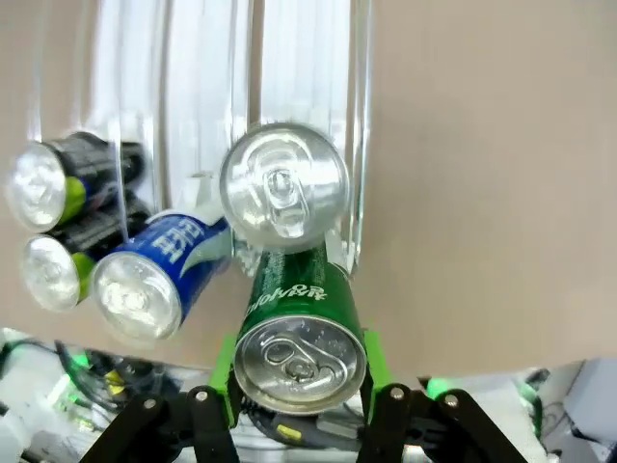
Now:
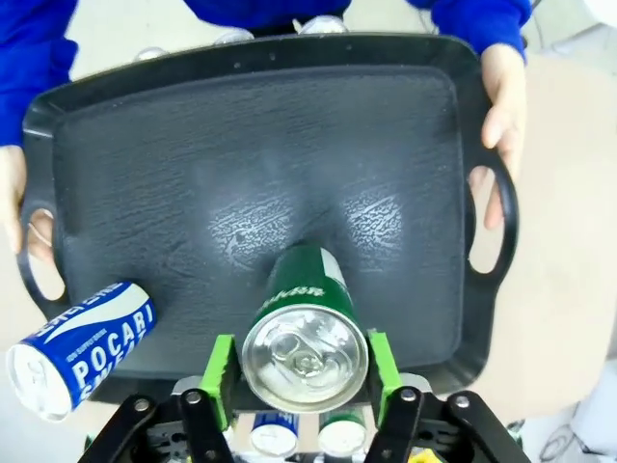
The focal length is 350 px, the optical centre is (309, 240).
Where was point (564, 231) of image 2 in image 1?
out of view
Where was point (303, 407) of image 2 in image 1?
moved
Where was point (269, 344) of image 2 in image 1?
moved
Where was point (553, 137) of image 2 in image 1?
out of view
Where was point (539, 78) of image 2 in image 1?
out of view
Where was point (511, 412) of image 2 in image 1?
[558, 347]
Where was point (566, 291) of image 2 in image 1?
out of view
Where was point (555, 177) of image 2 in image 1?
out of view
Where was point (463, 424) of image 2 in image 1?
on the gripper
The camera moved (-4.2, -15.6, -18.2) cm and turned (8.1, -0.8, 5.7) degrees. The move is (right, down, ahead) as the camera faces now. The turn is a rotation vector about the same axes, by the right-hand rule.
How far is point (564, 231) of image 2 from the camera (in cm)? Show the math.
In image 1: out of view, so can't triangulate
Estimated depth ~ 42.4 cm
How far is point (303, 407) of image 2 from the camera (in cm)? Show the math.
In image 1: it moved, so can't triangulate
Estimated depth ~ 11.7 cm
